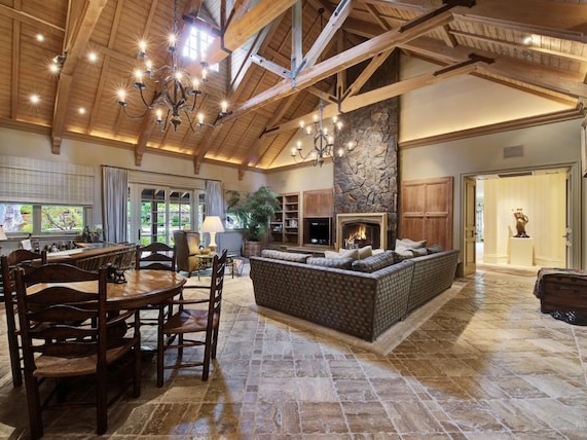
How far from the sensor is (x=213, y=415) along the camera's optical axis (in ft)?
5.92

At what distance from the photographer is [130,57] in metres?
5.42

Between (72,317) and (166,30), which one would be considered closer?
(72,317)

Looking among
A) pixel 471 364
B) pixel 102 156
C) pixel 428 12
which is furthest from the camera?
pixel 102 156

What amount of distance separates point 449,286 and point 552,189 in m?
5.30

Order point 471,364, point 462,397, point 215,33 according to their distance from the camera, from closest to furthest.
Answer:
point 462,397
point 471,364
point 215,33

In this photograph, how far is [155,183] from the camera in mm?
7576

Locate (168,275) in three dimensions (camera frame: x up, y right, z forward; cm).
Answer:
(-53, -121, 257)

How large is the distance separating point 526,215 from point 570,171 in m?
3.52

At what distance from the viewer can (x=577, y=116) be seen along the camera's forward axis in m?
5.10

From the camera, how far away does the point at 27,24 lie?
14.4ft

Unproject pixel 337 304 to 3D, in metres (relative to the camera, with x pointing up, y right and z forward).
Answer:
(-0.96, 0.49, 3.11)

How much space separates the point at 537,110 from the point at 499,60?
151 centimetres

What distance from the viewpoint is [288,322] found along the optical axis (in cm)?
345

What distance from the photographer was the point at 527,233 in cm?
808

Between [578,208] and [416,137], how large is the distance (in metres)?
3.34

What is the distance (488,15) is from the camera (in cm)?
325

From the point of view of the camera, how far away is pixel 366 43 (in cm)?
449

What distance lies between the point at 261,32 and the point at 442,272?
6.49m

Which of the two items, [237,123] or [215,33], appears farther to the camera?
[237,123]

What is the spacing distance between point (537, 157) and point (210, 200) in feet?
26.4

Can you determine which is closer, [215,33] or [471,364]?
[471,364]

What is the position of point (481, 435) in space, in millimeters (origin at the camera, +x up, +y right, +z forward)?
(-1304, 1131, 1701)
